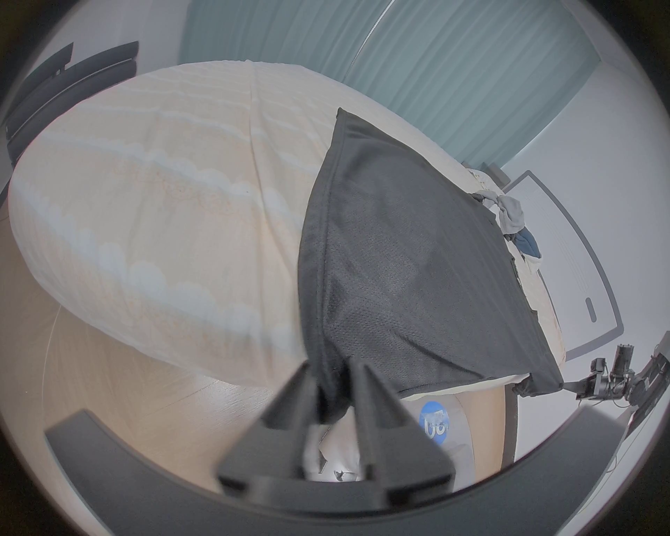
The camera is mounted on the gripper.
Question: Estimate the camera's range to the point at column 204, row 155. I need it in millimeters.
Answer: 106 mm.

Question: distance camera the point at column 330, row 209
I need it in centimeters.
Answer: 14.3 cm.

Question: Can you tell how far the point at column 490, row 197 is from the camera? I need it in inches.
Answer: 22.5 in.

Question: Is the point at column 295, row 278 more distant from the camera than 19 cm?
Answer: No.

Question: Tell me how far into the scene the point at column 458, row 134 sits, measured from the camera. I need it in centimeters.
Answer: 118.1 cm.

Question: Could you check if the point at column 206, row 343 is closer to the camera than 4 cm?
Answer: No.

